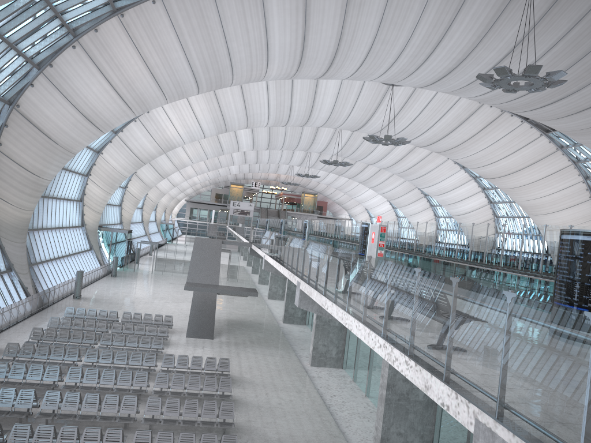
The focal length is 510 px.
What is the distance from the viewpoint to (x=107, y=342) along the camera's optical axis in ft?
73.7

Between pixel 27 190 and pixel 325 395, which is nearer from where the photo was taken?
pixel 325 395

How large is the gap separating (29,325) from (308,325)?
53.6 ft

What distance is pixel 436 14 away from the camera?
2677 cm

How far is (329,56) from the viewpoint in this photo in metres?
29.8

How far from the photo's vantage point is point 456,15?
1051 inches

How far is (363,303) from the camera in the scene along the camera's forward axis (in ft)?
26.5

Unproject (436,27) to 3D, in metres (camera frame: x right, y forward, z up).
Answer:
(7.62, 27.64, 10.46)

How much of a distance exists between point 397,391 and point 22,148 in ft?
74.2

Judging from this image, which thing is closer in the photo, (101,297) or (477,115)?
(101,297)

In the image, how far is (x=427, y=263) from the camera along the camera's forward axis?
1713 cm

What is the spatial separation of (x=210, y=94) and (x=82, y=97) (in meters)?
17.3

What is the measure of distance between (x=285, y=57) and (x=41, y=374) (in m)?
20.8

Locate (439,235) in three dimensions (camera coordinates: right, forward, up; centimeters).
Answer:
(563, 2000, -55)

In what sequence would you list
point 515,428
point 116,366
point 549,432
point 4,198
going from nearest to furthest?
1. point 549,432
2. point 515,428
3. point 116,366
4. point 4,198

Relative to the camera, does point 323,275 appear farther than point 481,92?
No

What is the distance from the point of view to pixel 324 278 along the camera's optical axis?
36.1 ft

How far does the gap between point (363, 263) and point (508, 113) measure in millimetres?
42090

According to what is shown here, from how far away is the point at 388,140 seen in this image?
137ft

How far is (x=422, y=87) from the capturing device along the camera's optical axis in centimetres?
3607

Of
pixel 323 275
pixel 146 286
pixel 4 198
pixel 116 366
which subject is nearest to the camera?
pixel 323 275

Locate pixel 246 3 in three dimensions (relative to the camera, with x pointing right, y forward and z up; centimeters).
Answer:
(-237, 2490, 1063)

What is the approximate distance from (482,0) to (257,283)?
36040 millimetres
